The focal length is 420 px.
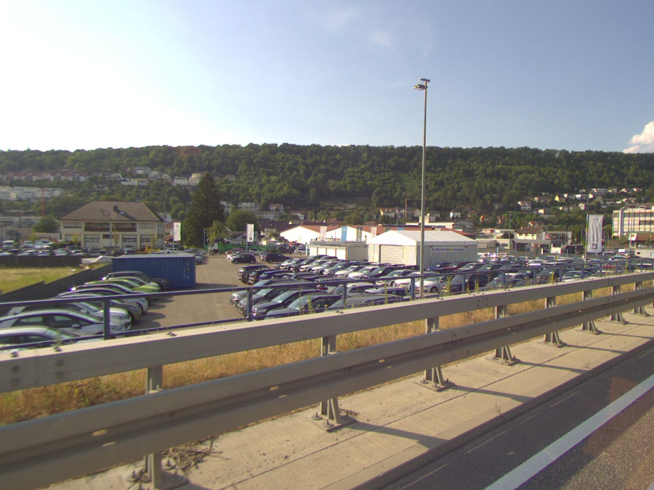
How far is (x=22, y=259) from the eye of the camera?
55.5 m

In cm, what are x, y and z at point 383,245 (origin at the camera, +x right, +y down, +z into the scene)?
(786, -3, 5851)

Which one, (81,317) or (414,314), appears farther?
(414,314)

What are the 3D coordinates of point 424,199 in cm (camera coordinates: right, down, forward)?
(398, -178, 1707)

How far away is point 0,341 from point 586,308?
1328 centimetres

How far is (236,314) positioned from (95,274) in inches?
677

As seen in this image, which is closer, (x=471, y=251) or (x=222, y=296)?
(x=222, y=296)

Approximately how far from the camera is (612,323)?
701 cm

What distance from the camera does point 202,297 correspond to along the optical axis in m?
28.9

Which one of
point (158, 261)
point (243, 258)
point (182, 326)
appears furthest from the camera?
point (243, 258)

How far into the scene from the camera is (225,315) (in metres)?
22.3

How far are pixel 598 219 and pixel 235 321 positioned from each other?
4195 centimetres

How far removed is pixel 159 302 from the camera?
1073 inches

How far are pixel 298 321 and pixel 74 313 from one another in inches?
316

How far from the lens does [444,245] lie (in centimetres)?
5492

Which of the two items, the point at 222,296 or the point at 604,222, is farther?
the point at 604,222

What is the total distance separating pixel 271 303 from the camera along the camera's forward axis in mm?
19776

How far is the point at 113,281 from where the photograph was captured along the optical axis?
26.5 metres

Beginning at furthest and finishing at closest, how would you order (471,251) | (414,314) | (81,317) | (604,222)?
(471,251)
(604,222)
(414,314)
(81,317)

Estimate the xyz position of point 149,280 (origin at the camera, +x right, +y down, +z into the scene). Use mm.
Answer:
(-13047, 2485, 32092)

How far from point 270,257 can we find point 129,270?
38937mm

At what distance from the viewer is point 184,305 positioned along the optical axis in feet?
84.9

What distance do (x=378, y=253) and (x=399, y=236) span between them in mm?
5056
